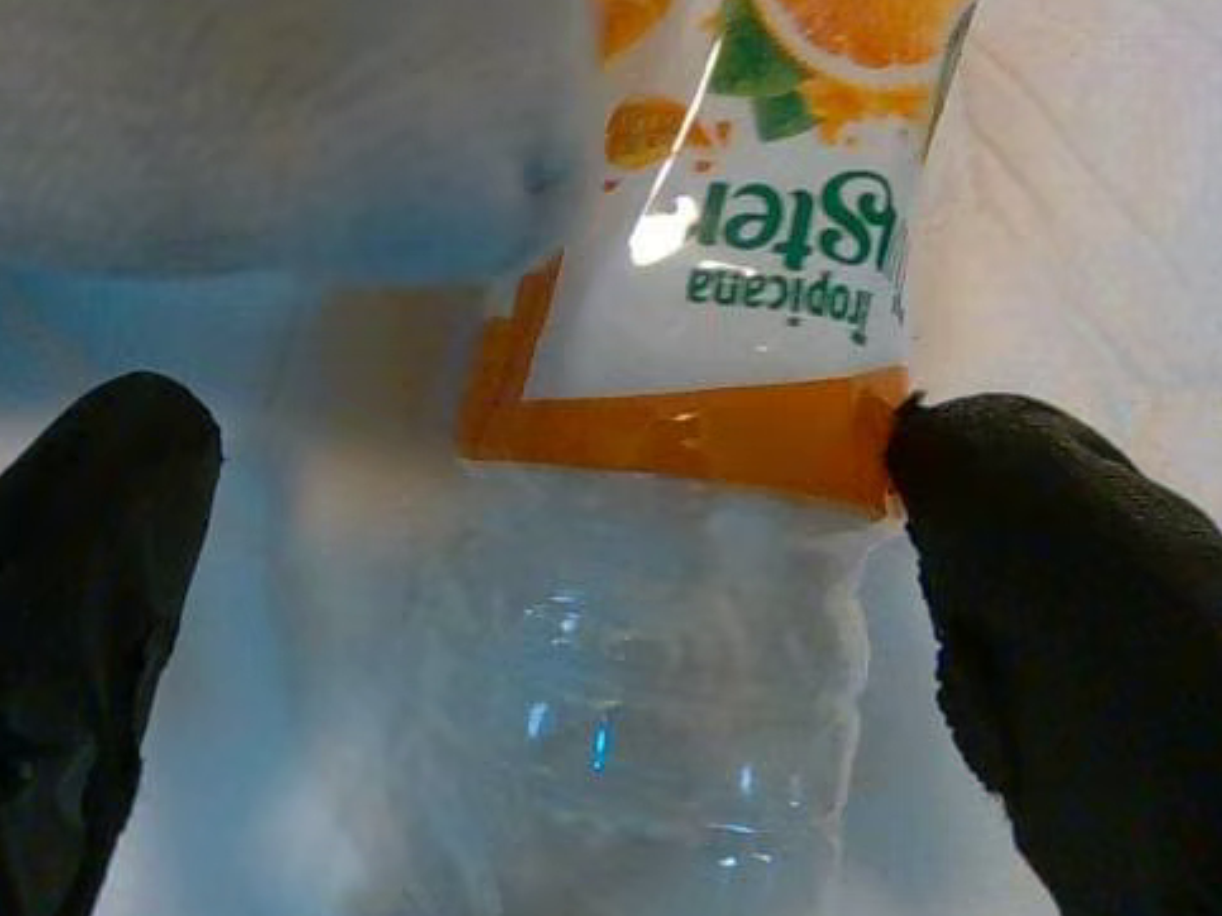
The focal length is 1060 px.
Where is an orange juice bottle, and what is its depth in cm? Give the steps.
Position in the image: (689, 388)
Edges: (503, 311), (907, 379)
Size in the image = √((907 − 503)² + (379 − 311)²) = 410 px
Real size ≈ 4.1 cm
Distance from the camera = focal length × real size ÷ size in the image = 1060 × 4.1 ÷ 410 = 10.6 cm
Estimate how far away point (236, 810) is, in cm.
12.4
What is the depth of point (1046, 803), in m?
0.08
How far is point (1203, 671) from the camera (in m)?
0.06
